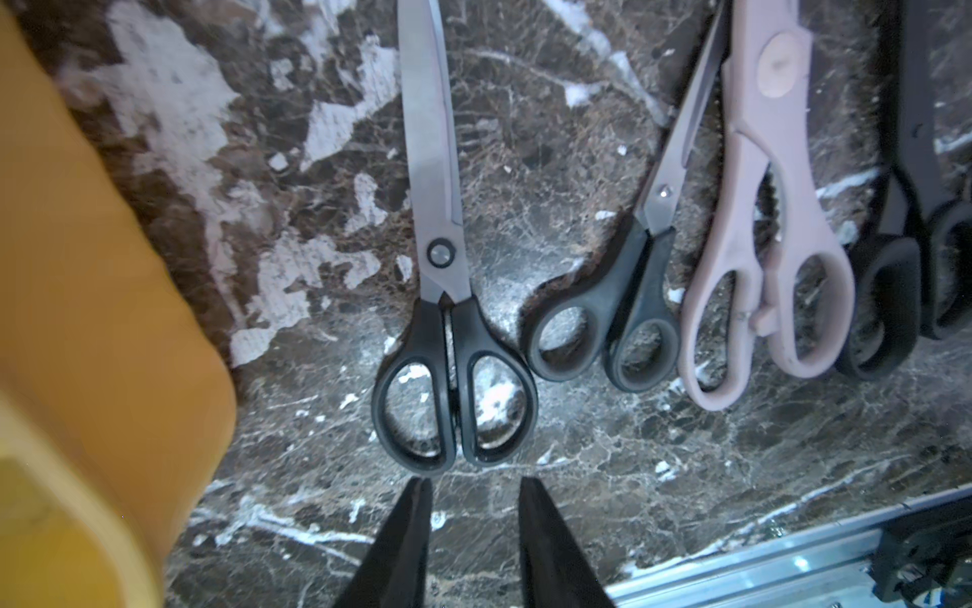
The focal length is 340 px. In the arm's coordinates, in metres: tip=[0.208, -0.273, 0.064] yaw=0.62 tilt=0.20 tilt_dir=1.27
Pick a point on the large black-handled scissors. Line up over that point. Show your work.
Large black-handled scissors: pixel (441, 252)
Spot straight below the gripper: (459, 402)
Error right in the image: about -0.004 m
Error up in the image: about 0.056 m
Image right, in the arm's axes = (cos(yaw), sin(yaw)) = (cos(0.62), sin(0.62)) = (0.814, 0.581)
Image up, in the arm's axes = (-sin(yaw), cos(yaw)) = (-0.581, 0.814)
Move = error right * image right + error up * image up = -0.004 * (0.814, 0.581) + 0.056 * (-0.581, 0.814) = (-0.036, 0.043) m
Target = tip + move = (0.208, -0.273) + (-0.036, 0.043) = (0.172, -0.230) m
Length of the move = sqrt((-0.036)^2 + 0.043^2) = 0.056 m
Lined up already (within 0.02 m)? 0.056 >= 0.02, so no
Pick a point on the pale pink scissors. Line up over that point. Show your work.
Pale pink scissors: pixel (803, 217)
Spot straight below the gripper: (459, 402)
Error right in the image: about 0.128 m
Error up in the image: about 0.064 m
Image right, in the arm's axes = (cos(yaw), sin(yaw)) = (cos(0.62), sin(0.62)) = (0.814, 0.581)
Image up, in the arm's axes = (-sin(yaw), cos(yaw)) = (-0.581, 0.814)
Move = error right * image right + error up * image up = 0.128 * (0.814, 0.581) + 0.064 * (-0.581, 0.814) = (0.067, 0.126) m
Target = tip + move = (0.208, -0.273) + (0.067, 0.126) = (0.275, -0.147) m
Length of the move = sqrt(0.067^2 + 0.126^2) = 0.143 m
Lined up already (within 0.02 m)? 0.143 >= 0.02, so no
